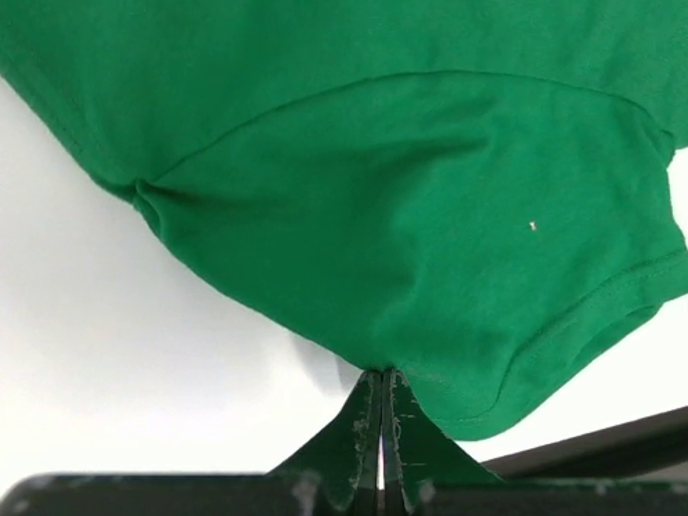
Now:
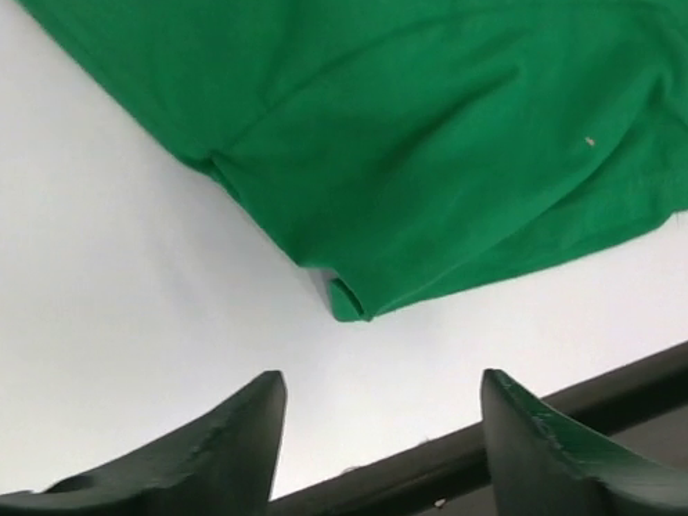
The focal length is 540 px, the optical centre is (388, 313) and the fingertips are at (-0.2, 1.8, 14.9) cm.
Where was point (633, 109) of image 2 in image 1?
[602, 205]
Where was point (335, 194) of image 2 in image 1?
[274, 241]
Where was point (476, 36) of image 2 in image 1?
[451, 97]
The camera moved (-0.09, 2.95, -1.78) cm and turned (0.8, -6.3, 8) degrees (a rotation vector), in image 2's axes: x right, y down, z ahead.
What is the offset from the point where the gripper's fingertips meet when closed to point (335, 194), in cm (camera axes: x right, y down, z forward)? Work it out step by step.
Same point in image 1: (274, 241)
Lens distortion: small
Corrected for the turn = (274, 241) rotated by (-0.8, 6.3, -8) degrees = (327, 262)
Shift in y = 262 − 194 = 68 px
Pixels from centre = 262 − 313 = -51 px
Depth = (focal length × move down − pixels from centre × move ahead) ÷ shift = (540 × 2.95 − (-51) × (-1.78)) ÷ 68 = (1593 − 90.78) ÷ 68 = 1502.22 ÷ 68 = 22.1 cm
Right of the camera = (x − centre x) × depth ÷ focal length = (335 − 388) × 22.1 ÷ 540 = -2.2 cm
Down from the camera = (y − centre y) × depth ÷ focal length = (194 − 313) × 22.1 ÷ 540 = -4.9 cm
From the fingertips = (right, down, depth) − fingertips = (-2.2, -4.9, 22.1) − (-0.2, 1.8, 14.9) = (-2.0, -6.7, 7.2) cm
Between the fingers? no
